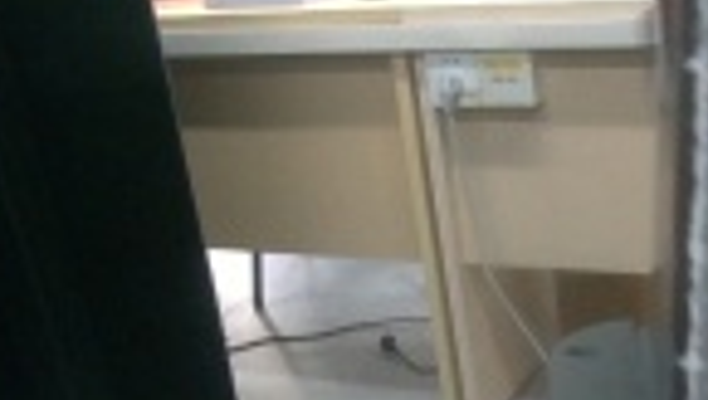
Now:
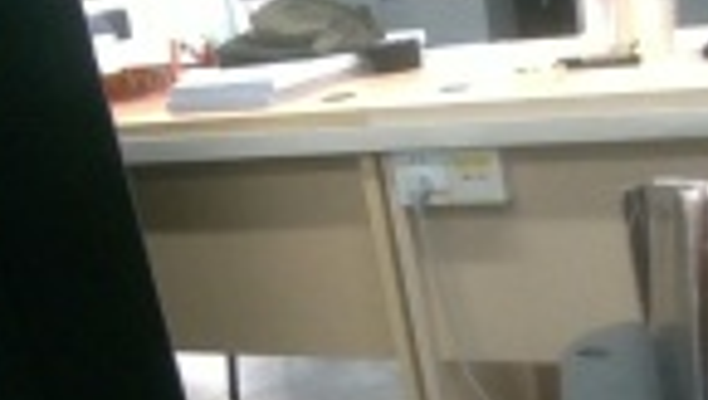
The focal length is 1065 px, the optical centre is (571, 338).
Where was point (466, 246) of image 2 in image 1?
[494, 150]
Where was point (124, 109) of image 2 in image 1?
[162, 2]
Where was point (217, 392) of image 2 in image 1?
[242, 297]
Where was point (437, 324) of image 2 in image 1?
[461, 227]
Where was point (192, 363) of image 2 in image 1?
[222, 261]
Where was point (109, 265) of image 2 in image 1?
[146, 147]
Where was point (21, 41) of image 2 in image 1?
out of view
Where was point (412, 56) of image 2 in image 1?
out of view
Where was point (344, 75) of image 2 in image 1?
out of view
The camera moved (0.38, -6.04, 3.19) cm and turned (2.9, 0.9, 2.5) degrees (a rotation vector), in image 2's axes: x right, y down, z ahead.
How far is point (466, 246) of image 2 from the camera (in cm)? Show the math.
Same point in image 1: (494, 150)
Lens distortion: small
With the camera's turn undone = (494, 150) rotated by (-2.9, -0.9, -2.5) degrees = (471, 209)
Shift in y = 209 - 246 = -37 px
Pixels from centre = 209 - 338 = -129 px
Depth = (focal length * move down - pixels from centre * move ahead) / shift = (1065 * (-6.04) - (-129) * 3.19) / (-37) = (-6432.6 - (-411.51)) / (-37) = -6021.09 / (-37) = 162.7 cm
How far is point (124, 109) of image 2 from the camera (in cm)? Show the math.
Same point in image 1: (162, 2)
Lens distortion: small
With the camera's turn undone = (162, 2) rotated by (-2.9, -0.9, -2.5) degrees = (136, 77)
Shift in y = 77 - 109 = -32 px
Pixels from centre = 77 - 338 = -261 px
Depth = (focal length * move down - pixels from centre * move ahead) / shift = (1065 * (-6.04) - (-261) * 3.19) / (-32) = (-6432.6 - (-832.59)) / (-32) = -5600.01 / (-32) = 175.0 cm
